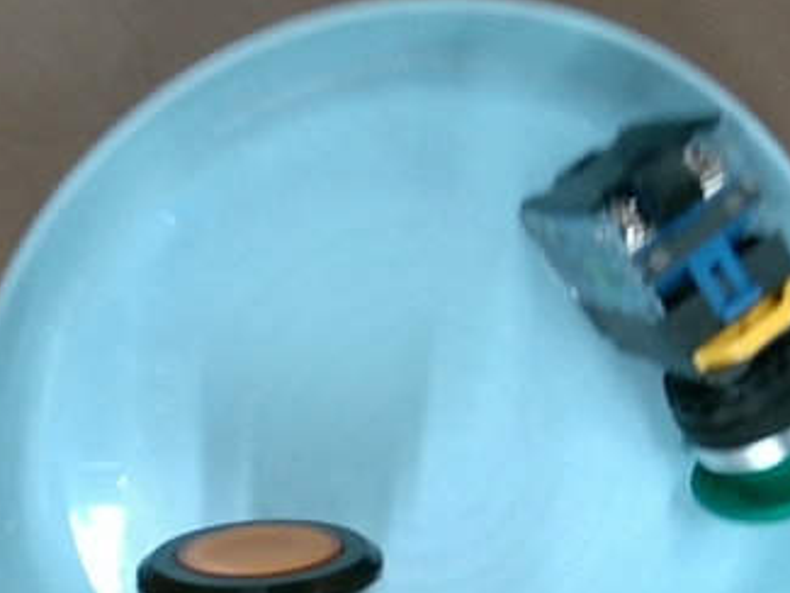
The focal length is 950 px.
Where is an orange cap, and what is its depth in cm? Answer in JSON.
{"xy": [261, 555], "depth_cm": 14.5}
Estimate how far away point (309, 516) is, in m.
0.199
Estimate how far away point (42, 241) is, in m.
0.165
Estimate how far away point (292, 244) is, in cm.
18.6
